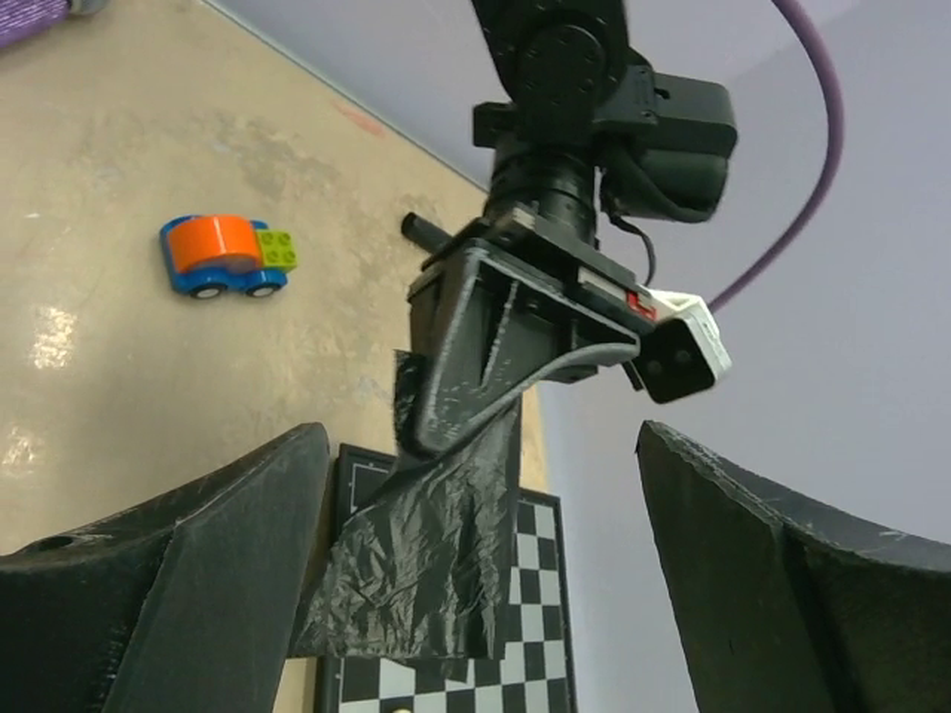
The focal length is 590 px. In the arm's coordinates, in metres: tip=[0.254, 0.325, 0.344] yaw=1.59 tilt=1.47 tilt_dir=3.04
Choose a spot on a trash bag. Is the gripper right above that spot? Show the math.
Trash bag: pixel (410, 587)
Where the gripper would land: (65, 588)
Gap right in the image ≈ 0.048 m
Gap up in the image ≈ -0.022 m
Image right, in the arm's axes = (cos(yaw), sin(yaw)) = (cos(1.59), sin(1.59)) = (-0.019, 1.000)
Image up, in the arm's axes = (-sin(yaw), cos(yaw)) = (-1.000, -0.019)
Move = gap right × image right + gap up × image up = 0.048 × (-0.019, 1.000) + (-0.022) × (-1.000, -0.019) = (0.021, 0.048) m
Target = tip + move = (0.254, 0.325) + (0.021, 0.048) = (0.275, 0.373) m
Length of the move = √(0.021² + 0.048²) = 0.052 m
Lined up (within 0.02 m)? 0.052 ≥ 0.02, so no
